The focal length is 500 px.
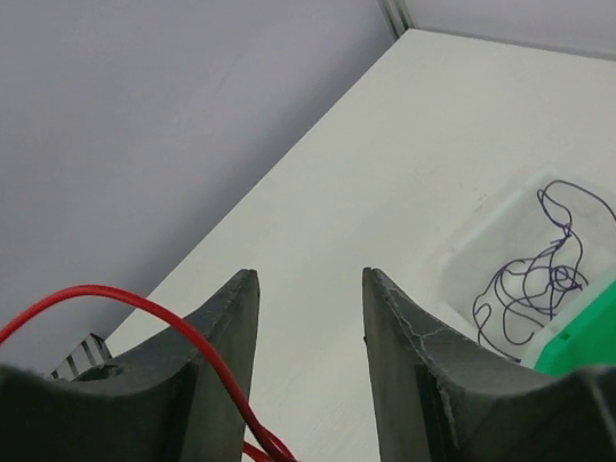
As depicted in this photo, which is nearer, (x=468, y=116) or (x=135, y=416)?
(x=135, y=416)

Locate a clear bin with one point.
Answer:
(514, 206)

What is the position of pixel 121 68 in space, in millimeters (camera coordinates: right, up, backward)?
(-241, 211, -635)

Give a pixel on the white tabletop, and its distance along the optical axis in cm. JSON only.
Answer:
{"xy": [471, 105], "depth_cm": 65.8}

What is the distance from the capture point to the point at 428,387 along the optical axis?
0.218 feet

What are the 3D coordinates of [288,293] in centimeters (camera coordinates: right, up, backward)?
(-2.4, -7.7, -61.8)

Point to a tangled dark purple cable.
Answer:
(529, 281)

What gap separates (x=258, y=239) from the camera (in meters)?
0.701

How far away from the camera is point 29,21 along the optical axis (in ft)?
1.821

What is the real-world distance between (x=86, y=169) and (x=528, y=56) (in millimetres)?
615

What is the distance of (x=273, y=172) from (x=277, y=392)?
35.6 cm

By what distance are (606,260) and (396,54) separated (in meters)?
0.490

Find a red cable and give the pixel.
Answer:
[105, 294]

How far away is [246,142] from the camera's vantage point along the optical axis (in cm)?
78.7

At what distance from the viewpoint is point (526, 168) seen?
0.559 m

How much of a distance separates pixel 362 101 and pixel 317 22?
0.146m

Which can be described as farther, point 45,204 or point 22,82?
point 45,204

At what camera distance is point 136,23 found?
623 mm

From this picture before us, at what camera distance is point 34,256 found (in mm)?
665

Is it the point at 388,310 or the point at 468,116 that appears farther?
the point at 468,116

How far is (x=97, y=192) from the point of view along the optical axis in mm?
680
